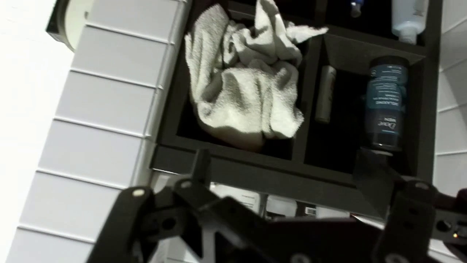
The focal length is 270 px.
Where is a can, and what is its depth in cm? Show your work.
Position in the image: (385, 95)
Opposite edges: (381, 149), (389, 55)
Span in the image = √((389 − 381)² + (149 − 55)²) = 94 px
Actual span ≈ 17.0 cm
Distance from the camera = focal length × actual span / span in the image = 270 × 17.0 / 94 = 48.8 cm
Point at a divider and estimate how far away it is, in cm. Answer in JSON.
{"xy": [309, 102], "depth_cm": 44.5}
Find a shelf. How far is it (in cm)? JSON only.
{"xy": [262, 175], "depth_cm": 41.3}
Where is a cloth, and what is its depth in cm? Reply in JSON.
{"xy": [240, 95], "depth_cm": 41.8}
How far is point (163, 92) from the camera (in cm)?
40.4
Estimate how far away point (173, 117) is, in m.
0.423
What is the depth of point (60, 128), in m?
0.372
